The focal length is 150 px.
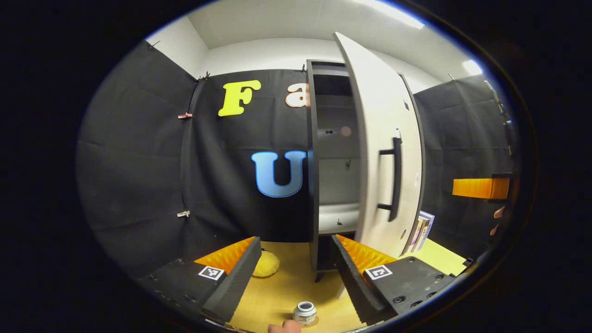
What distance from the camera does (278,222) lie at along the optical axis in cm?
85.0

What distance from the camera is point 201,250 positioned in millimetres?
791

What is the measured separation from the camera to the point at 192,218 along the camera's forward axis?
77.3cm

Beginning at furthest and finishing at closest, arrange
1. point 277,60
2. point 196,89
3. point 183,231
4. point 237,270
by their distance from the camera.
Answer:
point 277,60
point 196,89
point 183,231
point 237,270

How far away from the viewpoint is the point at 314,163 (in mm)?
381

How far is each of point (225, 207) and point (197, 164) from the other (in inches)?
14.19

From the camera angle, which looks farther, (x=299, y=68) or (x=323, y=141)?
(x=299, y=68)

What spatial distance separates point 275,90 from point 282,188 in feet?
2.386

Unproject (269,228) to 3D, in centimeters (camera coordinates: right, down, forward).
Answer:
(-16.0, 42.5, 84.6)

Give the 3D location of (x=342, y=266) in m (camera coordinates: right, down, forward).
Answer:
(0.038, 0.090, 0.092)

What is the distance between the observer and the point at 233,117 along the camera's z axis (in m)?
0.830

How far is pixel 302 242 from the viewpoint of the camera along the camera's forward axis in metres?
0.835

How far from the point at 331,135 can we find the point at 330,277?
0.763m

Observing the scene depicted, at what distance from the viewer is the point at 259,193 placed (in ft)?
2.775

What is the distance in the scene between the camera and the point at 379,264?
0.073m

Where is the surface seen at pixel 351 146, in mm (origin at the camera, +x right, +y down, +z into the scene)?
(274, -124, 677)

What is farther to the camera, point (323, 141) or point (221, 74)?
point (221, 74)

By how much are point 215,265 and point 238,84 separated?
111.5cm

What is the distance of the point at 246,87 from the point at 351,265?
1.111 metres

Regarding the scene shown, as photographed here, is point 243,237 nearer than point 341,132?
No

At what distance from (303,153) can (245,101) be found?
55.0cm

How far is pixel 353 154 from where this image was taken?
2.223 ft

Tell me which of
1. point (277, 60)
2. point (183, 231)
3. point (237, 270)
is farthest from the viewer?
point (277, 60)
